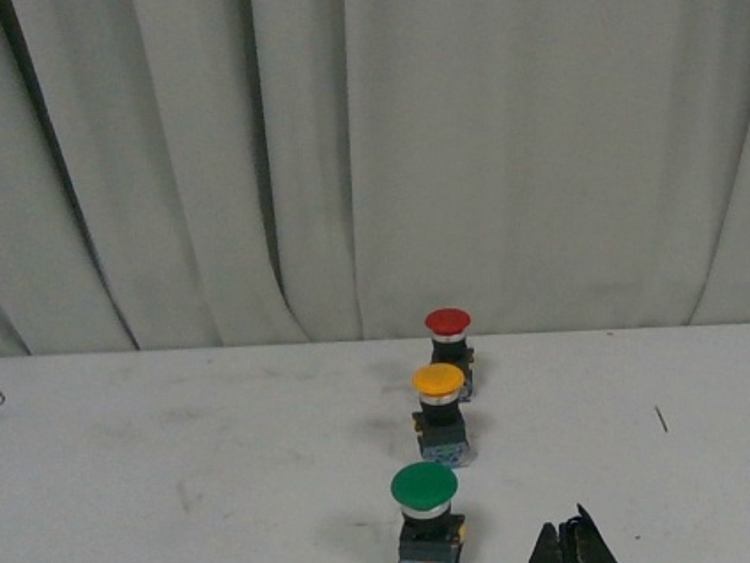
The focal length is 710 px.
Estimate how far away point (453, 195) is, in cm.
61.6
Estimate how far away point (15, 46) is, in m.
0.54
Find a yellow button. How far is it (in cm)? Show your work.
Position in the image: (437, 379)
Endpoints: (413, 379), (464, 379)
Size in pixels = 464 - 413 = 51 px
Real size ~ 3.7 cm
Depth = focal length * real size / size in pixels = 710 * 3.7 / 51 = 51.5 cm
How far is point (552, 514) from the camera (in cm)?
48.7
